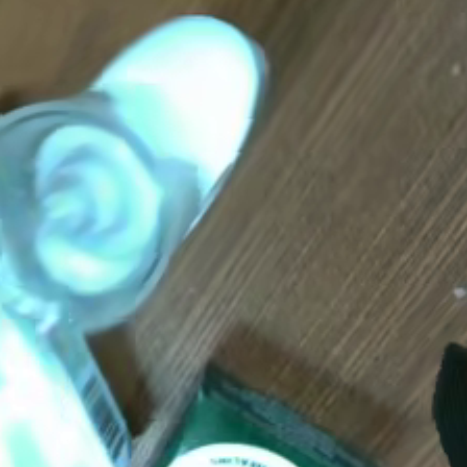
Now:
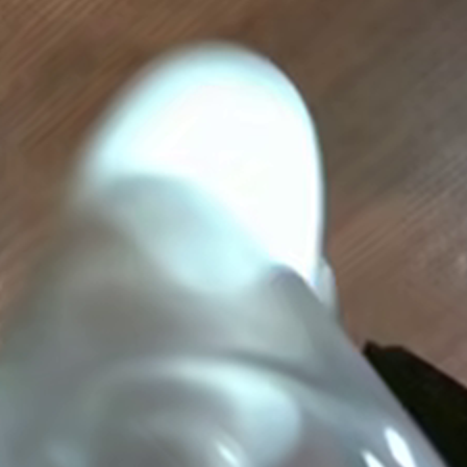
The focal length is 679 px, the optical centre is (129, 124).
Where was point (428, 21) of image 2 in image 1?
out of view
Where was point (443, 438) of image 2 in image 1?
on the gripper
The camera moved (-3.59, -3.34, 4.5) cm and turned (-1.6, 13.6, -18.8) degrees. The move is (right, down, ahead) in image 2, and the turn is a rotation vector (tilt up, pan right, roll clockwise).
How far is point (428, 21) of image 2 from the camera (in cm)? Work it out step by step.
Same point in image 1: out of view, so can't triangulate
Depth ≈ 16.9 cm
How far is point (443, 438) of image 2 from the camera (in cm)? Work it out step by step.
Same point in image 1: it moves with the camera, so can't triangulate
Depth ≈ 7.2 cm
